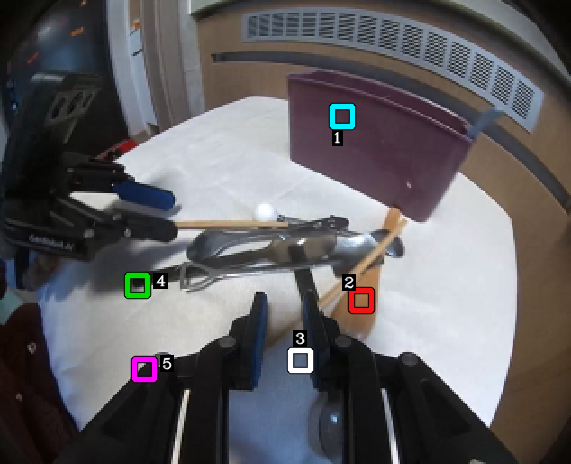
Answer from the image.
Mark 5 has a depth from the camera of 55 mm.
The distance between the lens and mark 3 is 123 mm.
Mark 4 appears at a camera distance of 150 mm.
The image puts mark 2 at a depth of 143 mm.
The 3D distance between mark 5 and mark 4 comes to 120 mm.
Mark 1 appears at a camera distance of 184 mm.
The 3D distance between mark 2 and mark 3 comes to 58 mm.
